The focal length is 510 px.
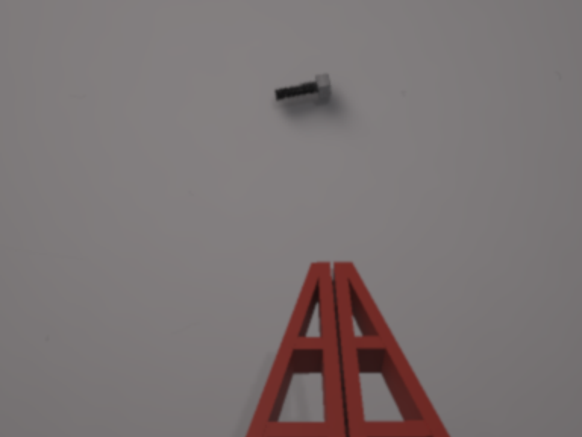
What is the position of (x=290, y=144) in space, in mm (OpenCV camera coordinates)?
(0, -31, 215)

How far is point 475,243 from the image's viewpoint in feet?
0.66

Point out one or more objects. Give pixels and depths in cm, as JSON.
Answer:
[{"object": "bolt", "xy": [311, 87], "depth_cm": 21.3}]

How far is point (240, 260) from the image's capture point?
20.6 cm

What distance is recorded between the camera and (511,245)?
0.20 meters

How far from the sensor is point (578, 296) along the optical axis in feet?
0.64

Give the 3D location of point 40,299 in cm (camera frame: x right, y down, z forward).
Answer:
(-10.2, 3.3, 20.9)

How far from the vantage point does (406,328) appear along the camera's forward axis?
196 millimetres

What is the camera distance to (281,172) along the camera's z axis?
21.3 cm

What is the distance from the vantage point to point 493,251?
200 millimetres

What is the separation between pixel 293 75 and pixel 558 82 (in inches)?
4.41

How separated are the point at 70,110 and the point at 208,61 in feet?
0.21

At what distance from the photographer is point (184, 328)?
20.2 centimetres
